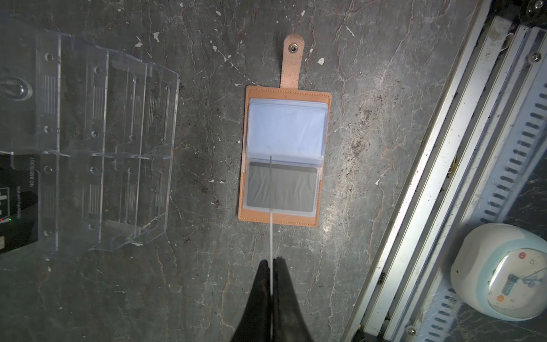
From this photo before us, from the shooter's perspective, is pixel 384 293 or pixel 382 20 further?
pixel 384 293

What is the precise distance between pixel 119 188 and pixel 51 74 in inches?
5.40

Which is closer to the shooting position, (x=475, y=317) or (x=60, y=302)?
(x=475, y=317)

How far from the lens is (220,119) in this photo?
0.801 ft

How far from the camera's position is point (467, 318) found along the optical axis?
10.32 inches

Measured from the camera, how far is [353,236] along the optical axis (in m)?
0.257

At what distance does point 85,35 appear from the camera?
0.236m

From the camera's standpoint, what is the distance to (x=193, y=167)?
0.829 ft

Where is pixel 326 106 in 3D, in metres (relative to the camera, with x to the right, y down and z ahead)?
(0.064, -0.063, 0.231)

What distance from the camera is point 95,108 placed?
0.645ft

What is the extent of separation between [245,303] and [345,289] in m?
0.143

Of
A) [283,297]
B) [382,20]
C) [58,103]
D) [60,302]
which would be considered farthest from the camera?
[60,302]

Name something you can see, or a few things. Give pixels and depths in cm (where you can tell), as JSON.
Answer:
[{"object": "aluminium rail", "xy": [444, 177], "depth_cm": 24.4}, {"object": "pale clock", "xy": [500, 272], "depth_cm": 21.9}, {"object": "clear acrylic tiered rack", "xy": [97, 148]}]

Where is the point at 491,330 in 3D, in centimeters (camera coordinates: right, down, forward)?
(29.9, 21.6, 26.3)

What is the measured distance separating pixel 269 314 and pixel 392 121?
24.7cm

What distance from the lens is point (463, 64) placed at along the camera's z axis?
22.8 centimetres

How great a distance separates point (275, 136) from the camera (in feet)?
0.769

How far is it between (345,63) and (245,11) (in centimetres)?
13.3
